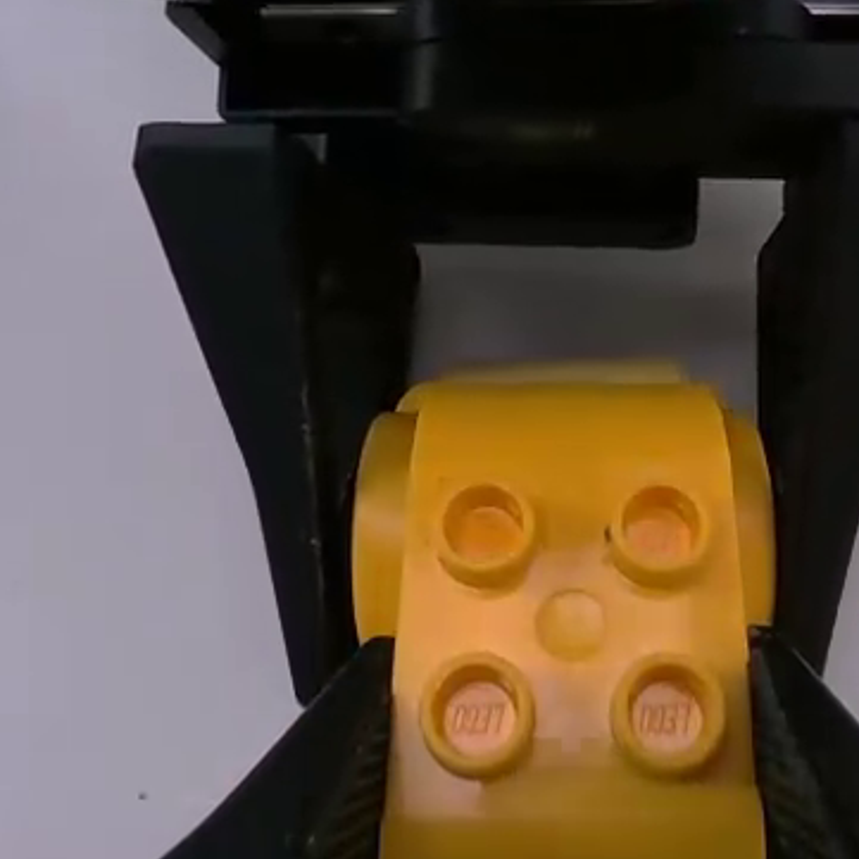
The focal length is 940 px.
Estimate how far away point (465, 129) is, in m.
0.111
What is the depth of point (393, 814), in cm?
7.8
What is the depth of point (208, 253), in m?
0.111
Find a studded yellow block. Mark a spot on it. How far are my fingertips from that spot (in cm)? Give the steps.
Where the fingertips would meet: pixel (571, 686), depth ≈ 9.5 cm
Studded yellow block: pixel (572, 703), depth ≈ 8.1 cm
Ahead = object depth - fingertip depth = 8.1 - 9.5 = -1.4 cm
Right of the fingertips ≈ 0.0 cm
Down from the fingertips ≈ -0.4 cm
Total distance = √(ahead² + right² + down²) = √((-1.4)² + 0.0² + (-0.4)²) = 1.5 cm
